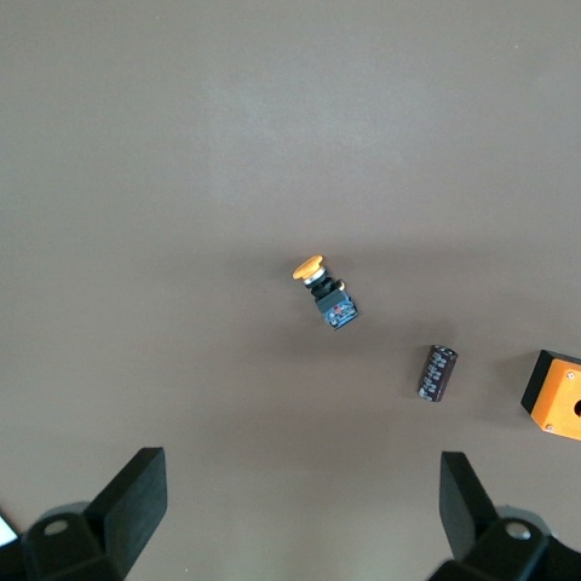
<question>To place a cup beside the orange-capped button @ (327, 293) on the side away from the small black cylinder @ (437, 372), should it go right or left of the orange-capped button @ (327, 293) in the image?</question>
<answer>left</answer>
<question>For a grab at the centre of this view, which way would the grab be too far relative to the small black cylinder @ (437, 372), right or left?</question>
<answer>left</answer>
